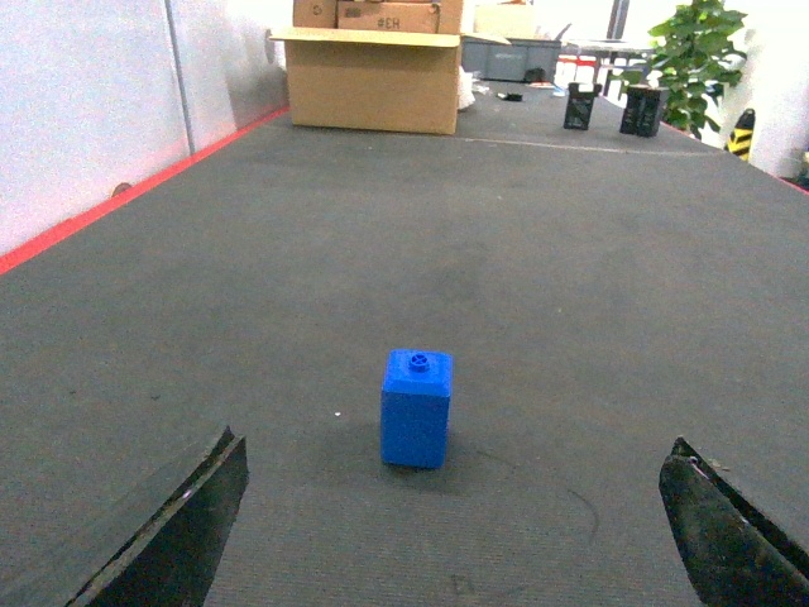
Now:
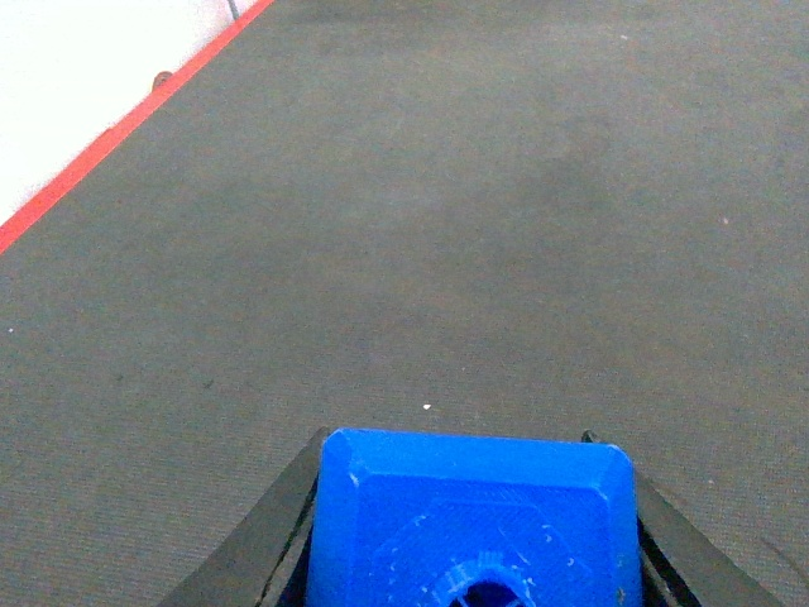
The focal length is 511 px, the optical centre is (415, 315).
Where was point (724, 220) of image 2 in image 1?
[559, 310]
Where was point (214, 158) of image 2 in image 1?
[167, 247]
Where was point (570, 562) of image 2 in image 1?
moved
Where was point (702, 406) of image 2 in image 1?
[535, 415]
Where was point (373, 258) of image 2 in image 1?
[300, 320]
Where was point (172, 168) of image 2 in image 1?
[129, 251]
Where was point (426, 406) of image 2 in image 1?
[337, 414]
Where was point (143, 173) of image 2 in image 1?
[101, 252]
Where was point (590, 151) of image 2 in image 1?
[471, 264]
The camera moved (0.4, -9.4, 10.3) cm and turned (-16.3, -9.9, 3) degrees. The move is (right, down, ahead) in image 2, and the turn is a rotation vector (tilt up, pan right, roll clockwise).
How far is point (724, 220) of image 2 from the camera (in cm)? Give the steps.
Same point in image 1: (559, 310)
Lens distortion: small
Corrected for the turn = (559, 310) rotated by (16.3, 9.9, -3) degrees = (666, 143)
Shift in y = 143 − 220 = -77 px
Pixels from centre = 143 − 315 = -172 px
Depth = (focal length × move down − pixels from centre × move ahead) / shift = (511 × (-9.4) − (-172) × 10.3) / (-77) = (-4803.4 − (-1771.6)) / (-77) = -3031.8 / (-77) = 39.4 cm
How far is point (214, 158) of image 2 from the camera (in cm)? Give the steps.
Same point in image 1: (167, 247)
Lens distortion: small
Corrected for the turn = (167, 247) rotated by (16.3, 9.9, -3) degrees = (248, 110)
Shift in y = 110 − 158 = -48 px
Pixels from centre = 110 − 315 = -205 px
Depth = (focal length × move down − pixels from centre × move ahead) / shift = (511 × (-9.4) − (-205) × 10.3) / (-48) = (-4803.4 − (-2111.5)) / (-48) = -2691.9 / (-48) = 56.1 cm
